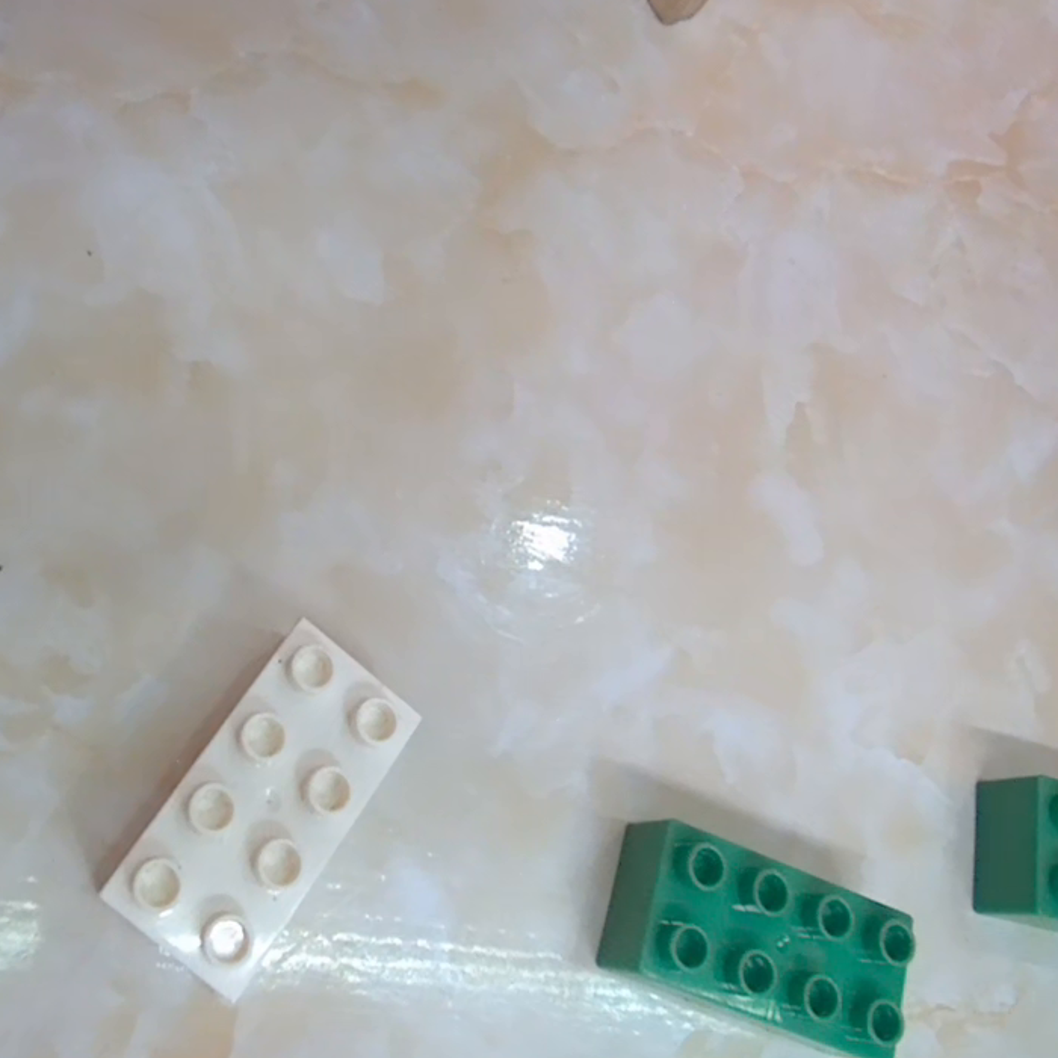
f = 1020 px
Is the white two-by-four brick near (225, 862) less than 60 mm wide?
yes
With fingers that open to 46 mm, is the dark green two-by-four brick near (729, 925) narrow enough for the gripper to close around it?
yes
is the dark green two-by-four brick near (729, 925) left or right of the white two-by-four brick near (225, 862) in this picture?
right
